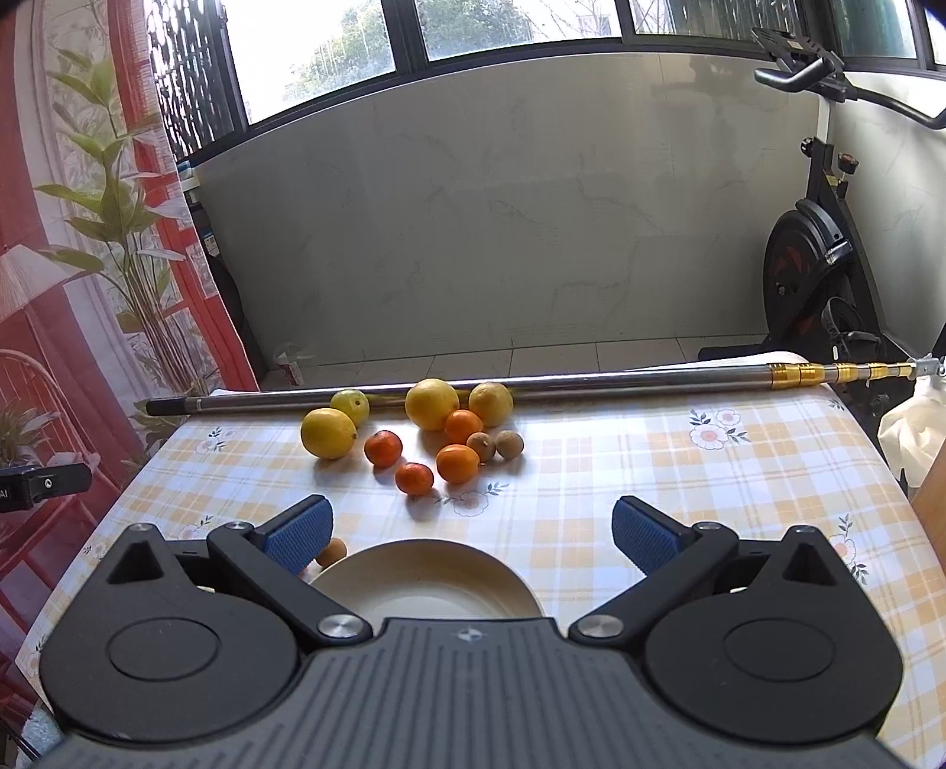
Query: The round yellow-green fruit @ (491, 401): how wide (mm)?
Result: It's about 46 millimetres across.
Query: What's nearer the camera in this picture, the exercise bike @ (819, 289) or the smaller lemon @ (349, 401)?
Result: The smaller lemon sits closer.
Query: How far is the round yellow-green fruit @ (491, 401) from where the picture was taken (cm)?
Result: The depth is 45.0 centimetres.
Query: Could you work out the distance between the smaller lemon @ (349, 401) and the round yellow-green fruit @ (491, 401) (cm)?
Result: approx 16.8 centimetres
